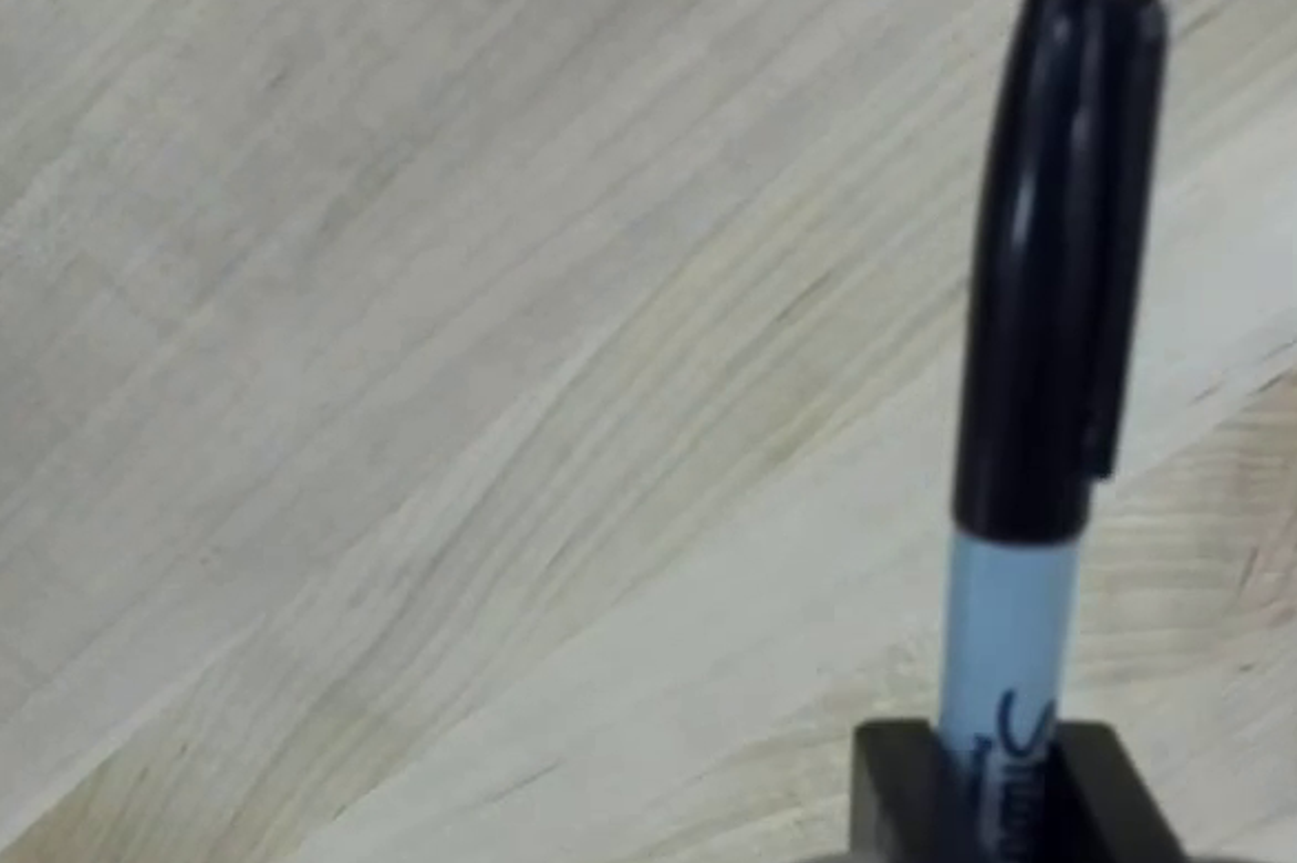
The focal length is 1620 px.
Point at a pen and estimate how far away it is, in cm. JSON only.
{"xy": [1078, 105], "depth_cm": 13.2}
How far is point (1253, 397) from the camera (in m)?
0.28
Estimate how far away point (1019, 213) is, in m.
0.14
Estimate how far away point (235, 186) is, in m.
0.28
